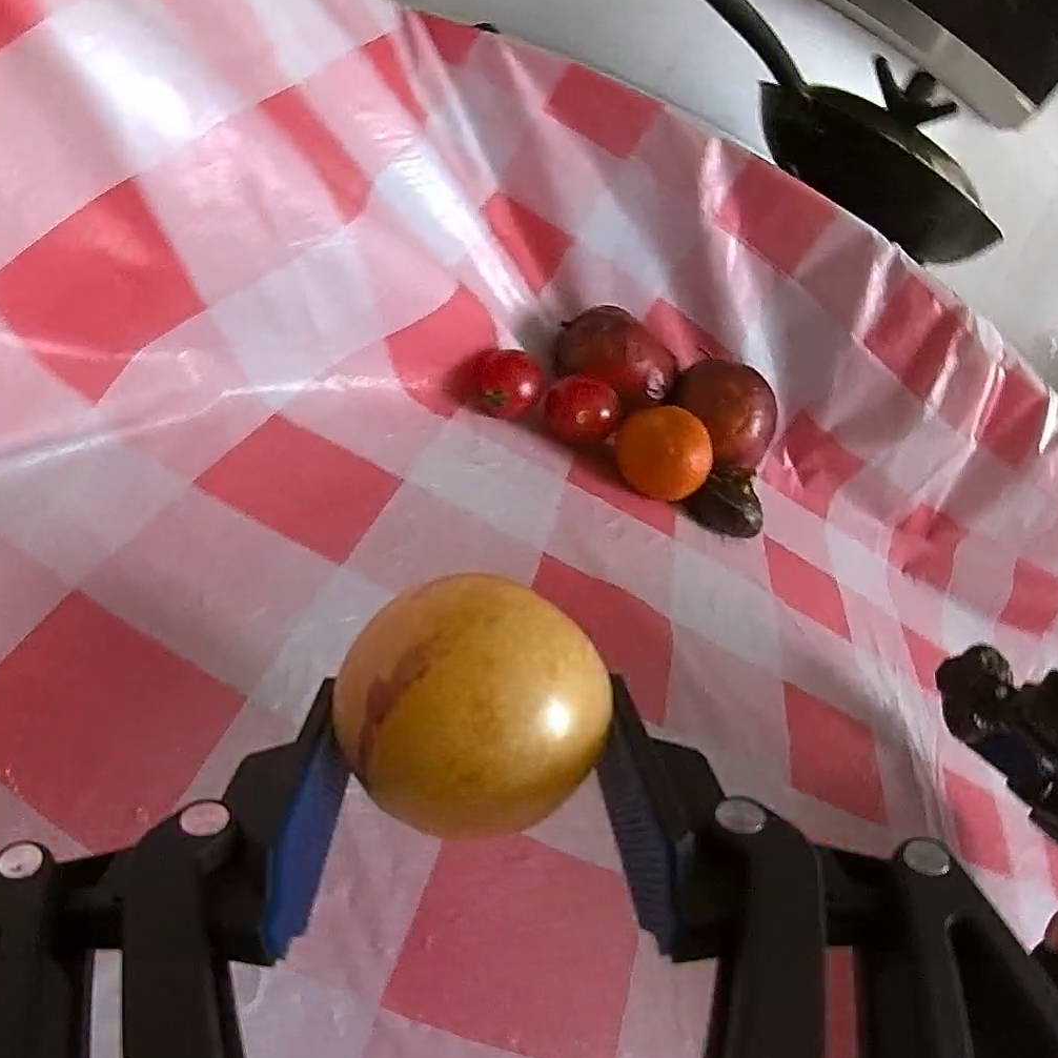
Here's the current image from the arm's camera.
Q: Teleop here, how wide is the round yellow fruit at (471, 703) so I can set the jaws (cm)? Use a full sentence.
A: A grasp on the round yellow fruit at (471, 703) requires a jaw opening of about 4.5 centimeters.
Q: Which is farther from the spot the photo was taken from, the black pan or the dark shrivelled fruit at (730, 508)? Use a full sentence.
A: As for the black pan and the dark shrivelled fruit at (730, 508), the farther away is the black pan.
